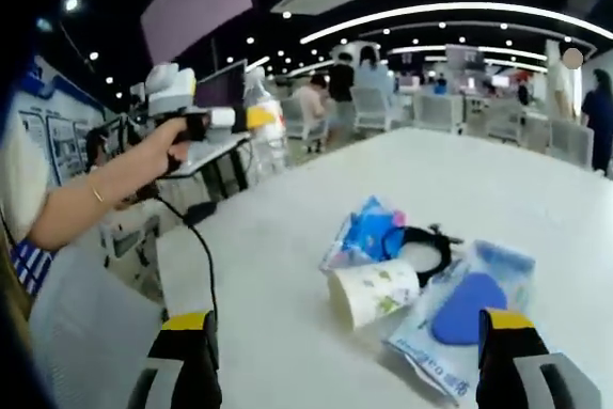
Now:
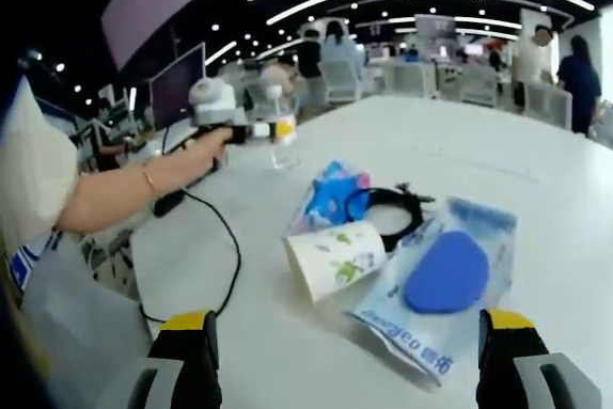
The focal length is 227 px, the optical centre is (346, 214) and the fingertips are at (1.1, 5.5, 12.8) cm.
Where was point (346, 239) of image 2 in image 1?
[387, 276]
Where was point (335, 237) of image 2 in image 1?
[378, 273]
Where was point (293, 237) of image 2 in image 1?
[339, 270]
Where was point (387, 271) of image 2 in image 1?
[418, 306]
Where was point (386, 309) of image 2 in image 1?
[416, 339]
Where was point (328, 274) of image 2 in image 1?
[370, 307]
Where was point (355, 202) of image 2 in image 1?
[390, 239]
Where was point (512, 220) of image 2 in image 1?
[530, 264]
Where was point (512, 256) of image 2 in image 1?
[528, 297]
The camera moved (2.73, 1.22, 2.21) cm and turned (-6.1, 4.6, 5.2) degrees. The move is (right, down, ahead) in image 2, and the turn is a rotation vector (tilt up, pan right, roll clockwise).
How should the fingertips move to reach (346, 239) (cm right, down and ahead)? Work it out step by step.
Same point in image 1: (387, 276)
Lens distortion: too large to triangulate
Depth by eye: about 19.8 cm
Right of the camera = (x - centre x) * depth / focal length = (346 - 346) * 19.8 / 227 = 0.0 cm
Down from the camera = (y - centre y) * depth / focal length = (239 - 214) * 19.8 / 227 = 2.2 cm
Offset = (right, down, depth) - fingertips = (0.0, 2.2, 19.8) - (1.1, 5.5, 12.8) = (-1.1, -3.3, 7.0) cm
Is that point where the fingertips would close? no
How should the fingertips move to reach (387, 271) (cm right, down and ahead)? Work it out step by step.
Same point in image 1: (418, 306)
Lens distortion: too large to triangulate
Depth by eye: about 21.8 cm
Right of the camera: about 4.1 cm
Down from the camera: about 5.7 cm
Offset = (right, down, depth) - fingertips = (4.1, 5.7, 21.8) - (1.1, 5.5, 12.8) = (3.0, 0.2, 9.0) cm
Is that point where the fingertips would close? no
